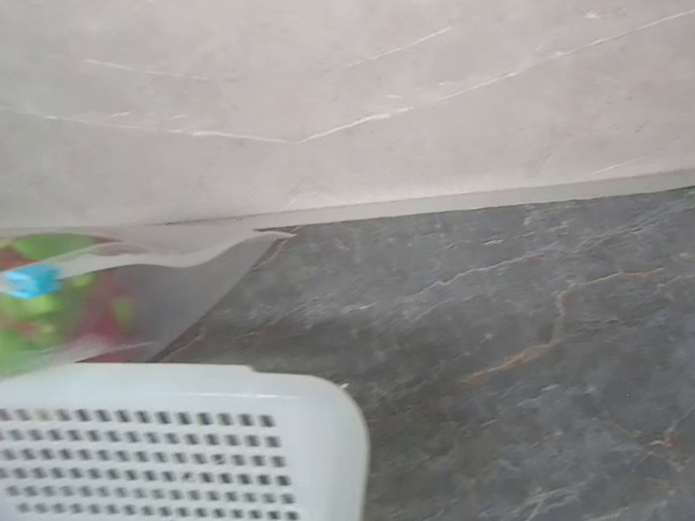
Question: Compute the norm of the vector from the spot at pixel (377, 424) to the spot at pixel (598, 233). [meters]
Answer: Around 0.239m, point to point.

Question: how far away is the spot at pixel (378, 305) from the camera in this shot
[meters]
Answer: It's roughly 0.421m from the lens.

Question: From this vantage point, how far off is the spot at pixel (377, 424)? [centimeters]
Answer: Roughly 35.5cm.

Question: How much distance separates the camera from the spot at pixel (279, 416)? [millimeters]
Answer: Around 254mm.

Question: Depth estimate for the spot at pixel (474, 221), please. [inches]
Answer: It's roughly 18.3in from the lens.

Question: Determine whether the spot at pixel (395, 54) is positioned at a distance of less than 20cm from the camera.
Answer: No.

